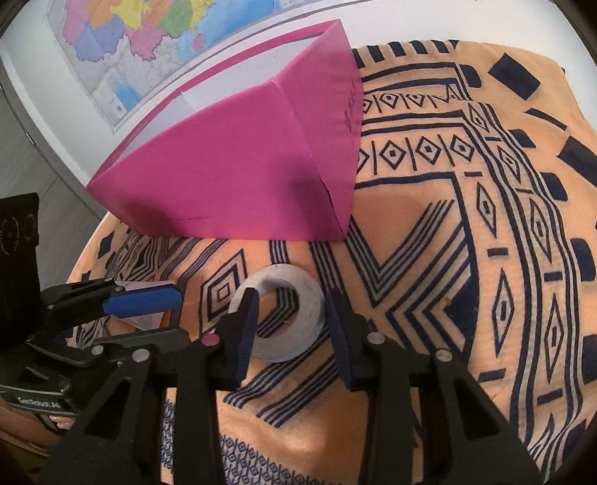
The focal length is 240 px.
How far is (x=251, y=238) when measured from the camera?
179 mm

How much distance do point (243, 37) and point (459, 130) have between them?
13.13 inches

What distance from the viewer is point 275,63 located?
246 mm

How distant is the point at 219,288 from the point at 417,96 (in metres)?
0.28

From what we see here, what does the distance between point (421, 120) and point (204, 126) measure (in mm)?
202

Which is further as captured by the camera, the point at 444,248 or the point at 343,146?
the point at 343,146

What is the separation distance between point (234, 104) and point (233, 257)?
119 millimetres

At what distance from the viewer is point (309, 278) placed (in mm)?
130

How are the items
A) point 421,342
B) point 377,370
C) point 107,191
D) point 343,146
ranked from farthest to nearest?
point 107,191
point 343,146
point 421,342
point 377,370

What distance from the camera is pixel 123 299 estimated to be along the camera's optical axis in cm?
11.9

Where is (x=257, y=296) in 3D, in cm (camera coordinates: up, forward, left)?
(-2.7, 11.4, 2.0)

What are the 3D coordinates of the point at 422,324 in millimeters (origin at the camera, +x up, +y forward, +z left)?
(-40, 99, -61)

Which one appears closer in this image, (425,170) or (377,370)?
(377,370)

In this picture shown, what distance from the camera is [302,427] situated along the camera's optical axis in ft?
0.29

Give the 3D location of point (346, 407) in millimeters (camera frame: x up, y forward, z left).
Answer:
(-78, 89, -23)

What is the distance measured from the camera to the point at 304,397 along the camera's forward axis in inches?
3.89

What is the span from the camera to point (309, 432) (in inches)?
3.38

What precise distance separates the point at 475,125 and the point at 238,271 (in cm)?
25.2

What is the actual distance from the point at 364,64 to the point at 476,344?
0.31m

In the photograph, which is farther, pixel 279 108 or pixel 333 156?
pixel 333 156

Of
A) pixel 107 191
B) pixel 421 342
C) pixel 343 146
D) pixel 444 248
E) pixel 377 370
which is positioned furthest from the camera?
pixel 107 191

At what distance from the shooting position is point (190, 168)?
119 millimetres

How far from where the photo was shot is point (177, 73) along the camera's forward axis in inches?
13.06
